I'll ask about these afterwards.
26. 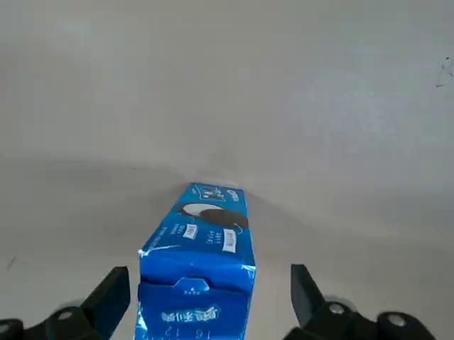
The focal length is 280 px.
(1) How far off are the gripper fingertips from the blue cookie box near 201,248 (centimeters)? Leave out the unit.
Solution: 1.6
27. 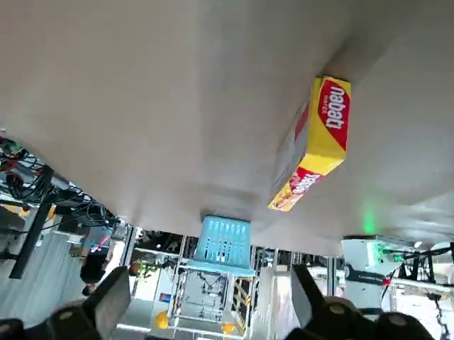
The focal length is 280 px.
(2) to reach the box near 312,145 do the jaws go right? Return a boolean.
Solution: True
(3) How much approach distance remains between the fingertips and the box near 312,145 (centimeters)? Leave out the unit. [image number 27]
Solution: 10.3
